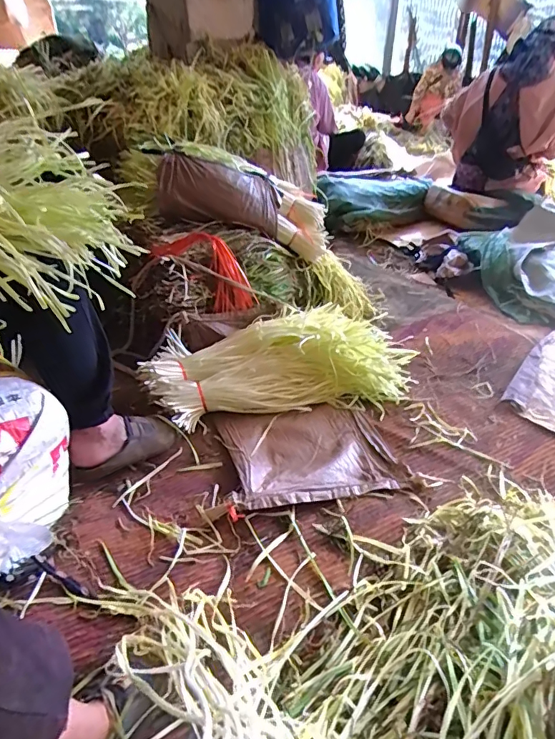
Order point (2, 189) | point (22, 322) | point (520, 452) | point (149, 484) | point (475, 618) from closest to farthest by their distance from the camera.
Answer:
point (475, 618) < point (2, 189) < point (22, 322) < point (149, 484) < point (520, 452)

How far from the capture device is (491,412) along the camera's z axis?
111.6 centimetres

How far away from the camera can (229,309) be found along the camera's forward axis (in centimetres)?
125.1

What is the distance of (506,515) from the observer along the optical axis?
80.1cm

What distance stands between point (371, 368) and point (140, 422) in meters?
0.53

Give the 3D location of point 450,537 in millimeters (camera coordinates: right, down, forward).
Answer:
(289, 281, 783)

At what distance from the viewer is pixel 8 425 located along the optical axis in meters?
0.71

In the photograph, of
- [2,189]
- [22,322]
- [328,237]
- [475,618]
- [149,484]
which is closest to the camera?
[475,618]

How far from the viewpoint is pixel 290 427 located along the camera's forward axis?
1039 millimetres

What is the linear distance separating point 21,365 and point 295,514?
61.2 centimetres

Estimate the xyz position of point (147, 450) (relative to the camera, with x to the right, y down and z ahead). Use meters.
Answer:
(-0.264, 0.165, 0.954)

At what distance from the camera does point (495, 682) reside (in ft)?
1.73

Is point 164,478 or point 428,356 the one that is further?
point 428,356

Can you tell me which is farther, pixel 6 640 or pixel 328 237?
pixel 328 237

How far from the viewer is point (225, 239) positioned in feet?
4.24

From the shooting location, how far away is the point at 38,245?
28.61 inches

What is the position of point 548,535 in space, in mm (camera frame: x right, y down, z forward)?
(427, 262, 739)

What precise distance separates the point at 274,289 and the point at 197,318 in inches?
9.69

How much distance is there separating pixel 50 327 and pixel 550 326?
1.44m

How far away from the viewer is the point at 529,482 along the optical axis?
93.7 centimetres

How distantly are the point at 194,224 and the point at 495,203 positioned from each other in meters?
1.59

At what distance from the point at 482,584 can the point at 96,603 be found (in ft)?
1.84

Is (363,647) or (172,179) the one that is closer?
(363,647)
